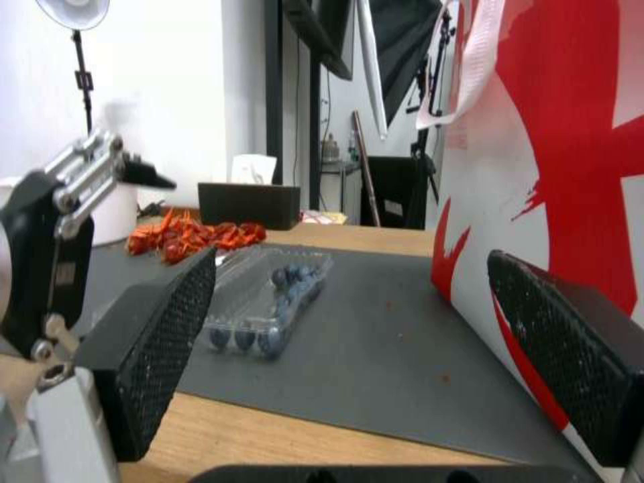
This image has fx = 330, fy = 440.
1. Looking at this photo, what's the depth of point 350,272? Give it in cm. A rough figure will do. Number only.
50
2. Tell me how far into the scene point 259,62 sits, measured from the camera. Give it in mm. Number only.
1018
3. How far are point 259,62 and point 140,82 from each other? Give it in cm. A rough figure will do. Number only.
34
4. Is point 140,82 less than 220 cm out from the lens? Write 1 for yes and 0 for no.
1
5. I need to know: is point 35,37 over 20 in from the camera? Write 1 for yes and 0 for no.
1
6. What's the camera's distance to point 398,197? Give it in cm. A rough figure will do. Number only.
268
